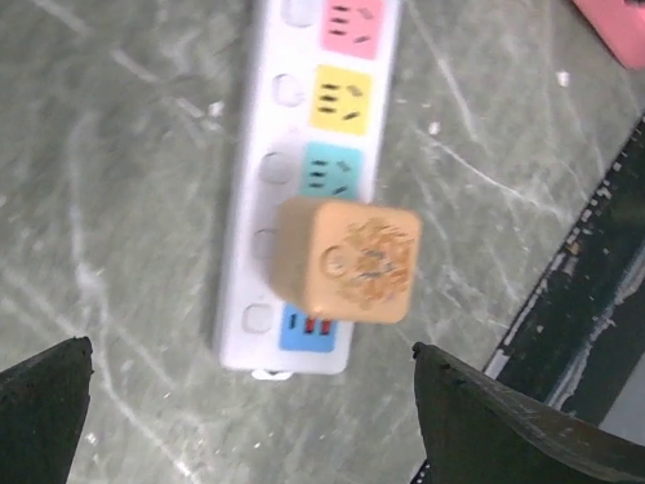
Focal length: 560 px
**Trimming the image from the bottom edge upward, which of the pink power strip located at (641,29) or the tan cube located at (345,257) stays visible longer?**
The pink power strip

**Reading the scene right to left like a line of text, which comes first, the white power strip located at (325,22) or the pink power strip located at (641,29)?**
The pink power strip

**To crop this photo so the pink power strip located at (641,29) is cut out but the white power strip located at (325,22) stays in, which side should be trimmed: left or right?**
Right

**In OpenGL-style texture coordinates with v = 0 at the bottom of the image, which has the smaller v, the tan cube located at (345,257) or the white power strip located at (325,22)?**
The tan cube

